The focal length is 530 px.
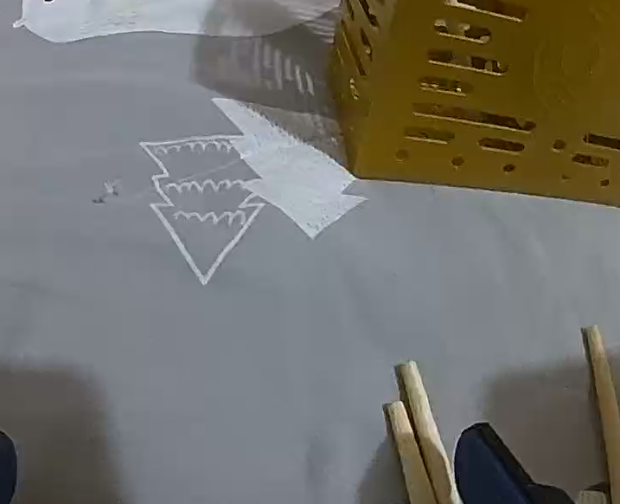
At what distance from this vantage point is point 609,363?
155 millimetres

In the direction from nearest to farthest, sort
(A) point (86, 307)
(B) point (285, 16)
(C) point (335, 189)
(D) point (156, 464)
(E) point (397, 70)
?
1. (D) point (156, 464)
2. (A) point (86, 307)
3. (E) point (397, 70)
4. (C) point (335, 189)
5. (B) point (285, 16)

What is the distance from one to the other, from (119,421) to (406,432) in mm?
71

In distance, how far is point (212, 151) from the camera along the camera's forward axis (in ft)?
0.601

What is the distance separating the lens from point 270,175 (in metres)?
0.180

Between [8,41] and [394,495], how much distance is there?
0.251m

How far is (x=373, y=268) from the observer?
0.531 ft

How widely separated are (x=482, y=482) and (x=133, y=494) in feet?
0.252

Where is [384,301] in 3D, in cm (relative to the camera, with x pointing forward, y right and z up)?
(15.5, 2.2, -1.4)

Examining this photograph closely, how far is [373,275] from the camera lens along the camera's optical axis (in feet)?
0.525

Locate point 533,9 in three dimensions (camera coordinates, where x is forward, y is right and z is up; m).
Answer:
(0.145, 0.072, 0.075)

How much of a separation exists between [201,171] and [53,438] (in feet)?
0.327

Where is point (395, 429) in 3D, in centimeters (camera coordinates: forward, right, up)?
(13.0, 2.3, -4.4)

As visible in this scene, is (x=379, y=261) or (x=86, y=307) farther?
(x=379, y=261)

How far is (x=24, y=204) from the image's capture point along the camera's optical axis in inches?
6.07

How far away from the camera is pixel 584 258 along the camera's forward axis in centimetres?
18.5

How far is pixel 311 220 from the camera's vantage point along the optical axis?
170 millimetres

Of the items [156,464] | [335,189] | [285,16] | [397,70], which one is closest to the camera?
[156,464]

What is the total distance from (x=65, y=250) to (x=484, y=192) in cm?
15.1

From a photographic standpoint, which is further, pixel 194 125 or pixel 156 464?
pixel 194 125

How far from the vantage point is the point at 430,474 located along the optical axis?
0.405 feet

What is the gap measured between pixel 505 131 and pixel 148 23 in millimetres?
171
